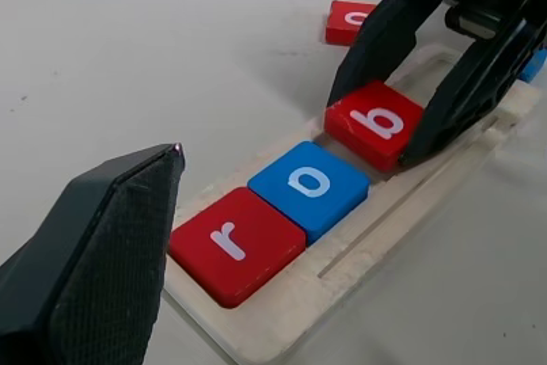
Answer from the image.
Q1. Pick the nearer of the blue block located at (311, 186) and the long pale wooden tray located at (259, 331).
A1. long pale wooden tray

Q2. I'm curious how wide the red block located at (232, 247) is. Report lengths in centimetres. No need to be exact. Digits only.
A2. 3

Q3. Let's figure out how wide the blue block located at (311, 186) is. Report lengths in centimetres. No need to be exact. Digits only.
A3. 3

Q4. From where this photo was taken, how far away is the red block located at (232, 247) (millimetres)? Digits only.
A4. 160

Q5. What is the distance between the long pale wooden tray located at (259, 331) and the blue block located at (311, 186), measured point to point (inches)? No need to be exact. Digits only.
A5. 2

